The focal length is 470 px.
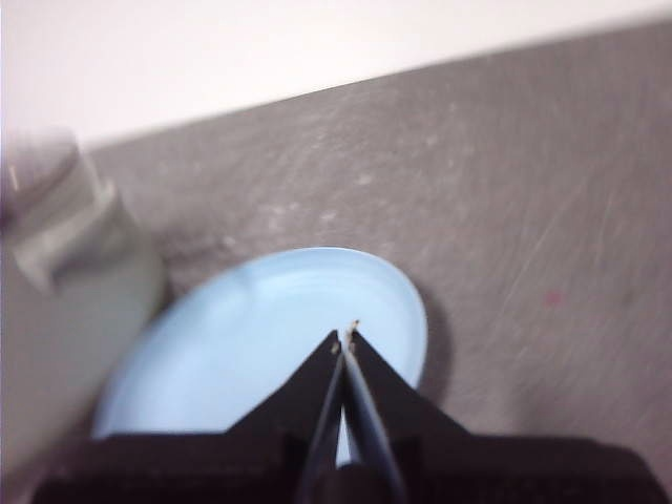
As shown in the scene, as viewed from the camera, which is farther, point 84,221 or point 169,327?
point 169,327

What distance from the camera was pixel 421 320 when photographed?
0.263 metres

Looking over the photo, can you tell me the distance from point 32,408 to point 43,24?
815mm

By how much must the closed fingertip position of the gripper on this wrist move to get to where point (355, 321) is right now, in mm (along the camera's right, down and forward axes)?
(7, 18, 156)

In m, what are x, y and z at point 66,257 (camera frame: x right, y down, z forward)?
(-0.154, 0.004, 0.265)

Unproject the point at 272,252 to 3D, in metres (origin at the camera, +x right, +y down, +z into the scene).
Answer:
(-0.064, 0.002, 0.418)

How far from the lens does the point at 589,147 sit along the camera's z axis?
39.0 cm

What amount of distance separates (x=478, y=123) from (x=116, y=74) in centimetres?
68.7

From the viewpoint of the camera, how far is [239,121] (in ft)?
2.542

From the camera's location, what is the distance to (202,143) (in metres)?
0.741

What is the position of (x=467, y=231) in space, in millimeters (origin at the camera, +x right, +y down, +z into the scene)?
(92, -14, 353)

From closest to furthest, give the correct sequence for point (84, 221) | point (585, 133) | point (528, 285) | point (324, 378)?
point (324, 378) < point (84, 221) < point (528, 285) < point (585, 133)

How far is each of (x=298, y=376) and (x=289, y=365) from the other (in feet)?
0.676

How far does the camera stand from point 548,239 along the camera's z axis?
0.318 meters

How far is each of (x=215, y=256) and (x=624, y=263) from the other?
0.329 m

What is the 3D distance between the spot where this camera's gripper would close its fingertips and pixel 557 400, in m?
0.147

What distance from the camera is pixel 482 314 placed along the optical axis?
285 mm

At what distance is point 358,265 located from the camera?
33.0 centimetres

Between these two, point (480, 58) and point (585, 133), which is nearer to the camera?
point (585, 133)

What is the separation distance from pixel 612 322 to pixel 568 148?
19.8 cm

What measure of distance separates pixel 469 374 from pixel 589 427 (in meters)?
0.061

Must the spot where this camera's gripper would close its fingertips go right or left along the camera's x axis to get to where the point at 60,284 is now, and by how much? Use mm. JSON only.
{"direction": "left", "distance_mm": 163}

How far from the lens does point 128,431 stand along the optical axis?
28.6 centimetres

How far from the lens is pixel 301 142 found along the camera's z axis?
2.007ft

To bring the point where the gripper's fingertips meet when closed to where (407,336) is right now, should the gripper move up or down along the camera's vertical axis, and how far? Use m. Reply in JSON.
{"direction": "down", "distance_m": 0.025}

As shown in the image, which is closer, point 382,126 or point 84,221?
point 84,221

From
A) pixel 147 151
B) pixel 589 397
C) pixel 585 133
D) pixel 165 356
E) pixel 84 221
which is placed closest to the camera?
pixel 589 397
